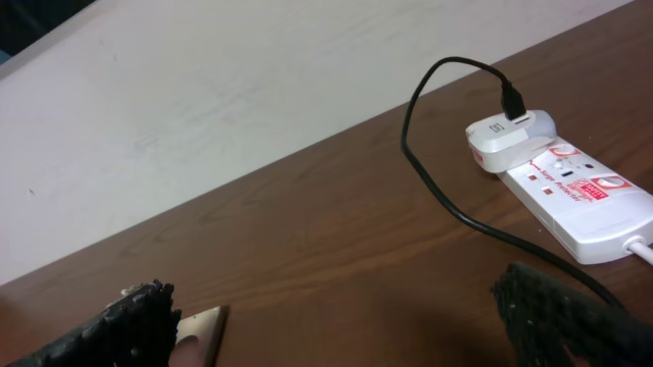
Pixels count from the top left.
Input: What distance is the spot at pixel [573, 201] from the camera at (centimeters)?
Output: 25.0 centimeters.
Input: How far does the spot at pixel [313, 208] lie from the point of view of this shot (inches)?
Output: 17.4 inches.
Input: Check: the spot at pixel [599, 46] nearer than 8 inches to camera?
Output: No.
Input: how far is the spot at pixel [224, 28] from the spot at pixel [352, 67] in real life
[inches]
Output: 8.2 inches.
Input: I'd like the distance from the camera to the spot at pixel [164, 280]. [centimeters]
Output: 46.0 centimeters.
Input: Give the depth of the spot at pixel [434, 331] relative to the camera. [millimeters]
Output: 243 millimeters.
